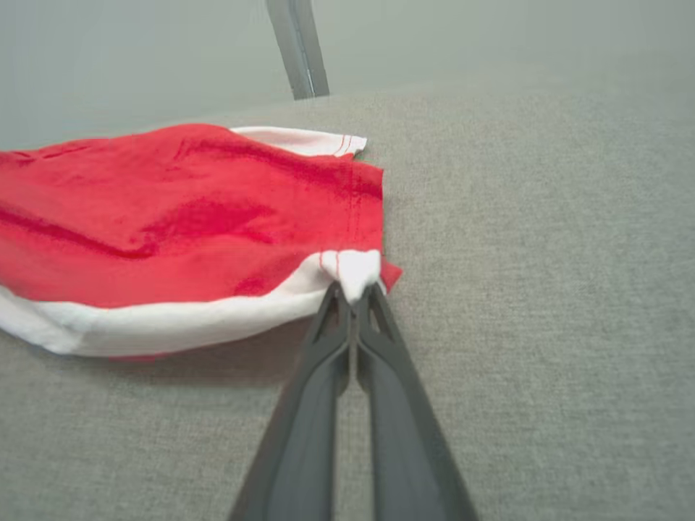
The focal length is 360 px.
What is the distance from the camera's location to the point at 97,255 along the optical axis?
0.189 m

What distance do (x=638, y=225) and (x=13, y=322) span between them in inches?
12.21

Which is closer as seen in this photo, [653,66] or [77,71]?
[653,66]

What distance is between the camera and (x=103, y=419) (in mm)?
152

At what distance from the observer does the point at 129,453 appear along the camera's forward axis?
14.2cm

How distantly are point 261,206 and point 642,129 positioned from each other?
0.787ft

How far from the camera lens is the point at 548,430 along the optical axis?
0.398 ft

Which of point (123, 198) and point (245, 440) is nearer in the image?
point (245, 440)

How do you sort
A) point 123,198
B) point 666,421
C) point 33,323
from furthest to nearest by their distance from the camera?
point 123,198, point 33,323, point 666,421

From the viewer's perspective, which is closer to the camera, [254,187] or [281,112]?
[254,187]

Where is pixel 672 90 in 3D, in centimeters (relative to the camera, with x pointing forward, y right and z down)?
(25.3, 23.6, -12.4)

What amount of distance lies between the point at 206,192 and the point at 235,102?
1.989 ft

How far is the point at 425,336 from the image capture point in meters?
0.150

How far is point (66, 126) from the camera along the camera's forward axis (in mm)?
774

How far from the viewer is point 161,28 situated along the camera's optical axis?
62.3 centimetres

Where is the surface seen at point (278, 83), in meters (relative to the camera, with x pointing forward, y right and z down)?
(0.681, -0.133, -0.341)

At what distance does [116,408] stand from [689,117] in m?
0.367

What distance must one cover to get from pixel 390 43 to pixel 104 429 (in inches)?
26.98

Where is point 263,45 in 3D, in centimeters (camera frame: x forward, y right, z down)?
(63.6, -15.2, -38.9)

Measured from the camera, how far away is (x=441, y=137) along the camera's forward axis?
252 millimetres

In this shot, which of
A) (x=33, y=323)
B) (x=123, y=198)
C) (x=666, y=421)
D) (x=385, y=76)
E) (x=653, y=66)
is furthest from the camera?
(x=385, y=76)

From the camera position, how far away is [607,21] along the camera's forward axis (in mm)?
568

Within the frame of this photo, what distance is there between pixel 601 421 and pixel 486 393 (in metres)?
0.037
